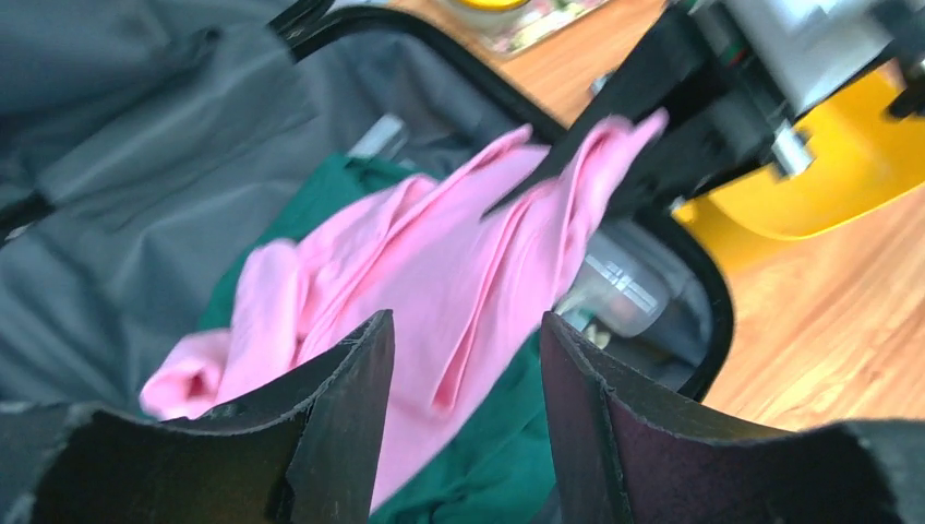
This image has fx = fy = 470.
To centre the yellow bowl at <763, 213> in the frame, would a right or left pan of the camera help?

right

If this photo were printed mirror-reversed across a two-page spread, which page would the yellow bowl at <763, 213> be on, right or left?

left

